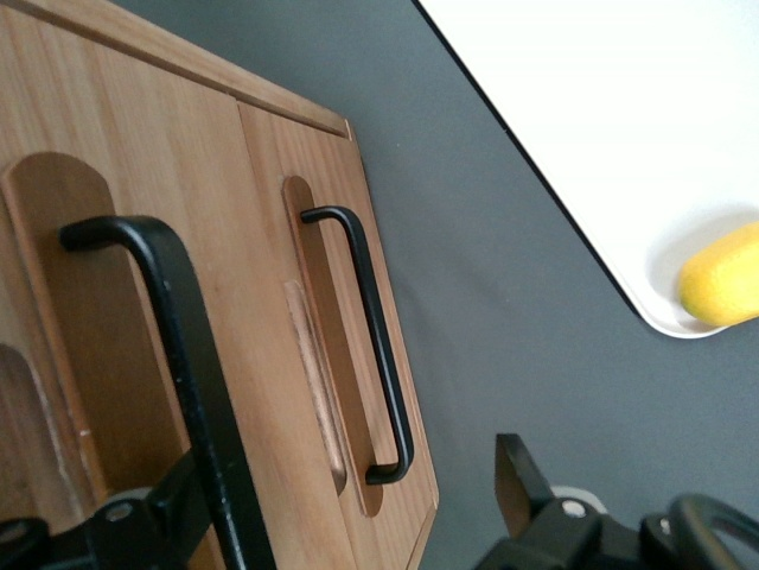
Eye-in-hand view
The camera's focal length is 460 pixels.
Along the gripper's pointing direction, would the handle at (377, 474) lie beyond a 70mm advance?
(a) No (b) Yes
(b)
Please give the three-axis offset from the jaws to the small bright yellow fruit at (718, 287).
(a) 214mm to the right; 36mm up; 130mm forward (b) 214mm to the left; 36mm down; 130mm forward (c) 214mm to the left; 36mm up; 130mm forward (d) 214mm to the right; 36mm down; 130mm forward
(a)
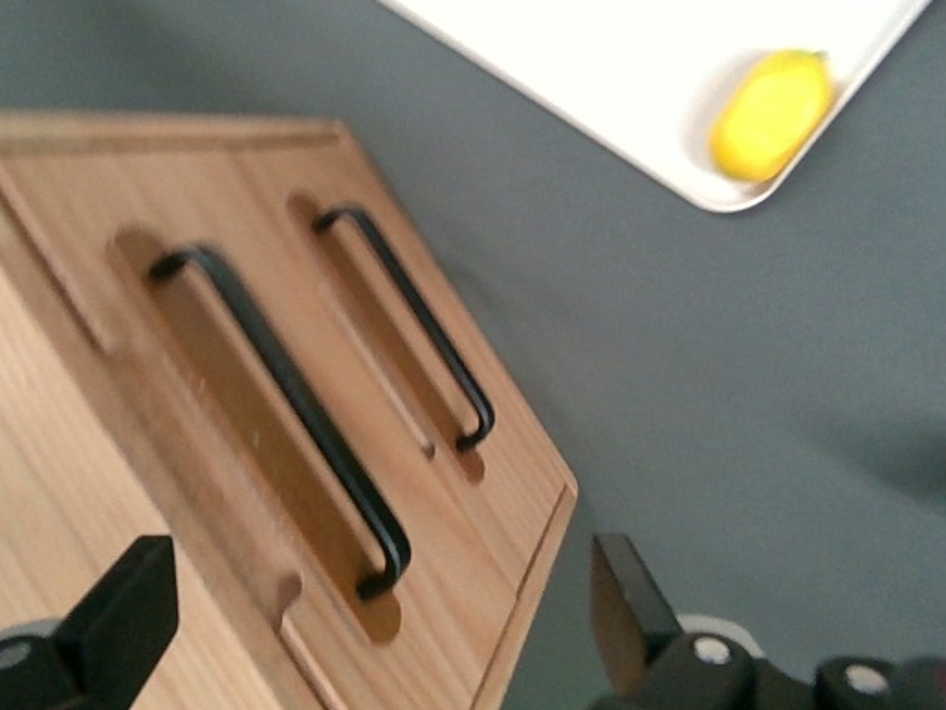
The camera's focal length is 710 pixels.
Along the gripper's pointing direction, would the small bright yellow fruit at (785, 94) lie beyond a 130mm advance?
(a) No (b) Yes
(b)
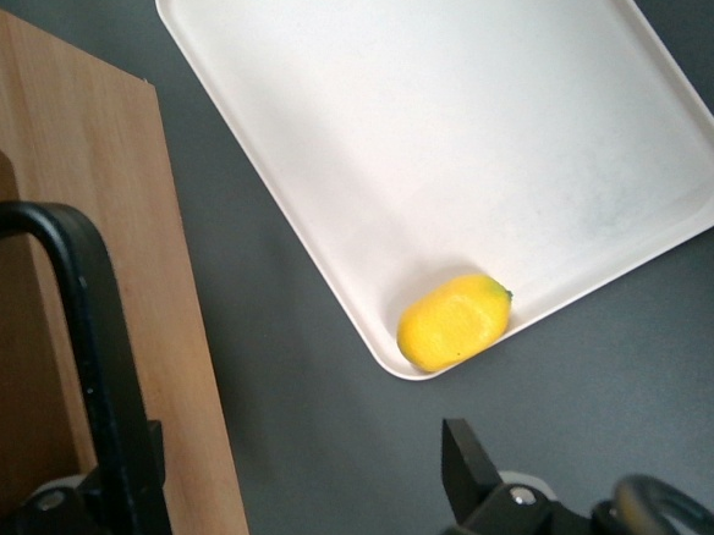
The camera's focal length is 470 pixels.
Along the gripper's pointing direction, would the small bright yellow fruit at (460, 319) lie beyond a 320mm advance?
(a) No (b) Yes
(a)
